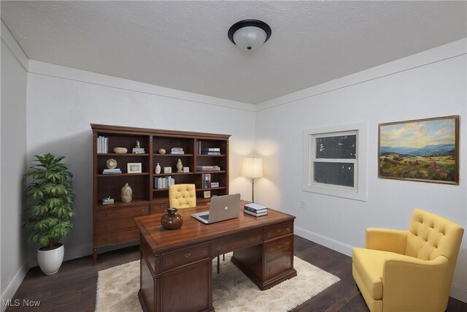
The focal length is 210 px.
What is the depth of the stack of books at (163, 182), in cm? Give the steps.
Edges: (153, 183), (174, 181)
True span ≈ 34.6 cm
Span in the image = √((174 - 153)² + (183 - 181)²) = 21 px
Distance from the camera = focal length × true span / span in the image = 210 × 34.6 / 21 = 346.0 cm
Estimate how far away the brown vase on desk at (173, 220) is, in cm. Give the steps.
Edges: (160, 218), (183, 218)
True span ≈ 20.0 cm
Span in the image = 183 - 160 = 23 px
Distance from the camera = focal length × true span / span in the image = 210 × 20.0 / 23 = 182.6 cm
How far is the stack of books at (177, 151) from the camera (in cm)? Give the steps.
Edges: (170, 151), (184, 151)
True span ≈ 24.4 cm
Span in the image = 184 - 170 = 14 px
Distance from the camera = focal length × true span / span in the image = 210 × 24.4 / 14 = 366.0 cm
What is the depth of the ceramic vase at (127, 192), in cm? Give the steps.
Edges: (126, 182), (126, 202)
True span ≈ 29.3 cm
Span in the image = 202 - 182 = 20 px
Distance from the camera = focal length × true span / span in the image = 210 × 29.3 / 20 = 307.6 cm
